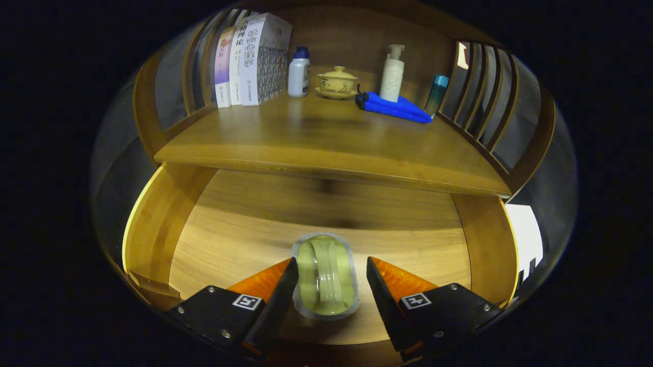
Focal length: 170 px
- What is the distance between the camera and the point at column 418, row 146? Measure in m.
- I'd say 0.181 meters.
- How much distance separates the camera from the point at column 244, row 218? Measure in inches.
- Maybe 8.6 inches.
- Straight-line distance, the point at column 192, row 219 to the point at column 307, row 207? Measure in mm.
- My estimate is 199 millimeters.
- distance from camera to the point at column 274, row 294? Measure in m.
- The point at column 274, row 294 sits about 0.082 meters away.
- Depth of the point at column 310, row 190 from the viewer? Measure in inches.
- I'd say 10.5 inches.
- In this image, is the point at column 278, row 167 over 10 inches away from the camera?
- no
